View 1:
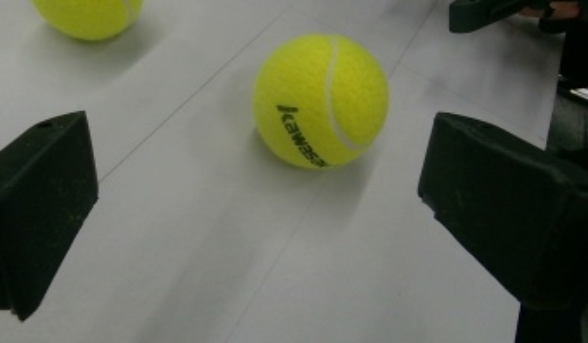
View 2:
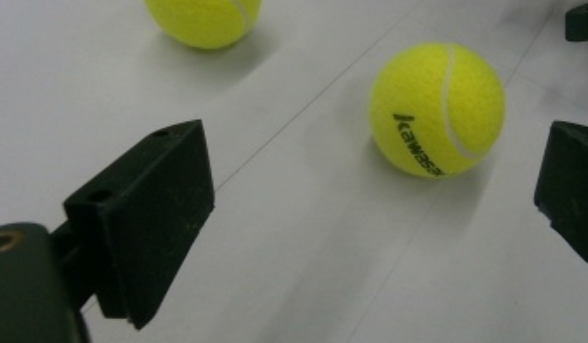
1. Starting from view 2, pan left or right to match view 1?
right
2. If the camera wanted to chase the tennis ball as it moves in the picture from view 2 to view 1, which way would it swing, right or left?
left
